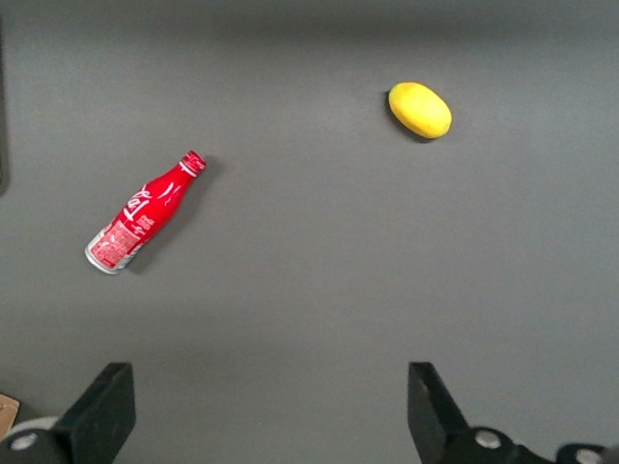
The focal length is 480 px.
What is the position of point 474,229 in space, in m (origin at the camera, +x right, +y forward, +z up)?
(0.204, 0.604, 0.003)

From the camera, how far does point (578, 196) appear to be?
0.603 m

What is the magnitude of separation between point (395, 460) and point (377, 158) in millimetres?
407

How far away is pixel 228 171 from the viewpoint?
581mm

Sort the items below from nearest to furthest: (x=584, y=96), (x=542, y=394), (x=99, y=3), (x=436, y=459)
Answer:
(x=436, y=459)
(x=99, y=3)
(x=584, y=96)
(x=542, y=394)

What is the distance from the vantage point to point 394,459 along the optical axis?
0.664 meters

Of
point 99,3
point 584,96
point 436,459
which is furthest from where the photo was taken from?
point 584,96

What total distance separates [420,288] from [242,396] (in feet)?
0.881

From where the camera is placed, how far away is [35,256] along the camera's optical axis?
0.589 meters

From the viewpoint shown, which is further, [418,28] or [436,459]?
[418,28]

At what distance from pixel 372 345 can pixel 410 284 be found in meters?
0.094

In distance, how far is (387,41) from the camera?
0.565 m

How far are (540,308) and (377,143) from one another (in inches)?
11.67

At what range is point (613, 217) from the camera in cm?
61.1

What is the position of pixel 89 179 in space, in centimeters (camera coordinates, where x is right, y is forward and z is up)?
(-26.8, 57.6, 6.3)

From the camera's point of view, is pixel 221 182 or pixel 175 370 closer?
pixel 221 182

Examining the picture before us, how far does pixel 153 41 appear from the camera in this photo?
554mm

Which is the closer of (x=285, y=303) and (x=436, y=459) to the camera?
(x=436, y=459)

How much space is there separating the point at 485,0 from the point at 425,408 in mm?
568

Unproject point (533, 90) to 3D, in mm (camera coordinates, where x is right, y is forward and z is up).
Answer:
(269, 580, 171)

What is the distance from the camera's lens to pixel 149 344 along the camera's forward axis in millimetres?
616

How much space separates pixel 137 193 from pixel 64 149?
0.351 ft

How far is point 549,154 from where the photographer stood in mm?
592
